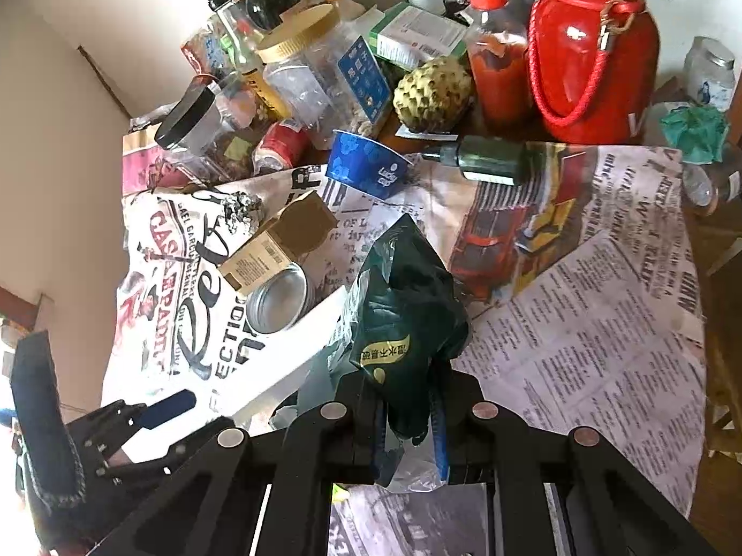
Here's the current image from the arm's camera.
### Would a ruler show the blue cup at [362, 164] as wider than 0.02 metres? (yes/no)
Yes

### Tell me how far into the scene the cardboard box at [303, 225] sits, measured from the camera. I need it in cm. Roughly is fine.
28 centimetres

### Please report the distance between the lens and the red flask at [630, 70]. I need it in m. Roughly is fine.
0.15 metres

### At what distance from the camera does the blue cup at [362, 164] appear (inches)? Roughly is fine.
10 inches

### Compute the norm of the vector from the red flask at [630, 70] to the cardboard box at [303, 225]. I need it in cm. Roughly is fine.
28 centimetres

